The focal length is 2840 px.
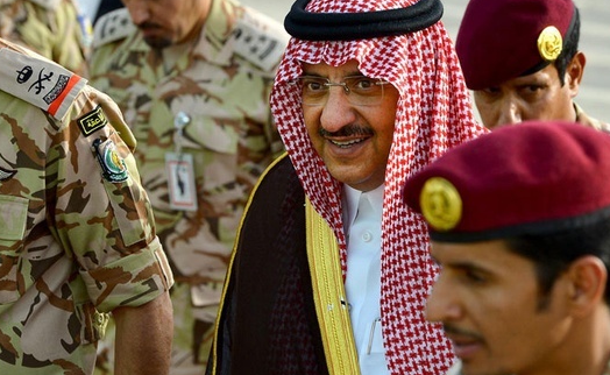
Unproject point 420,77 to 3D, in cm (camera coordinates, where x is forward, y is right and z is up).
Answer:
(637, 26, 25)

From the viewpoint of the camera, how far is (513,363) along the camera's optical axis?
437cm

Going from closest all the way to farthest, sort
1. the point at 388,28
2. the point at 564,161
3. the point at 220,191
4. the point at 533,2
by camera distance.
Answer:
the point at 564,161 < the point at 388,28 < the point at 533,2 < the point at 220,191

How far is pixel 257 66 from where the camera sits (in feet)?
37.5

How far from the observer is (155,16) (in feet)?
38.0

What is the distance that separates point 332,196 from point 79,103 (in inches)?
25.3

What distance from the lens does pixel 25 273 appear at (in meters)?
6.73

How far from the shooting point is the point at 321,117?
640cm

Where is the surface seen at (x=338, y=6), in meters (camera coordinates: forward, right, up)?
(6.47, 0.08, 0.41)

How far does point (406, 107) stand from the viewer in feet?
20.5

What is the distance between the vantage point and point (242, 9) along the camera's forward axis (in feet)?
39.3

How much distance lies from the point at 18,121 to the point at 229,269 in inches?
27.6

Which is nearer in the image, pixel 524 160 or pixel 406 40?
pixel 524 160

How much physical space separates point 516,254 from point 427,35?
2200 millimetres

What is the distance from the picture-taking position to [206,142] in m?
11.2

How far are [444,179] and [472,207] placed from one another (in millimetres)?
107

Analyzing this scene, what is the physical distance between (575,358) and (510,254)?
0.67 feet

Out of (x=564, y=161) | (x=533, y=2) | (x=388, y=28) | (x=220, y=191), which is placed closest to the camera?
(x=564, y=161)

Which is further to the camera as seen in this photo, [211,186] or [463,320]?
[211,186]

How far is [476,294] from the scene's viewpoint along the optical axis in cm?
438

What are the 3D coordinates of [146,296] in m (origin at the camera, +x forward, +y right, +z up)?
(6.86, -0.38, -0.26)

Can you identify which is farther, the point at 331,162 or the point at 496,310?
the point at 331,162

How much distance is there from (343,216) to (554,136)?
8.07ft
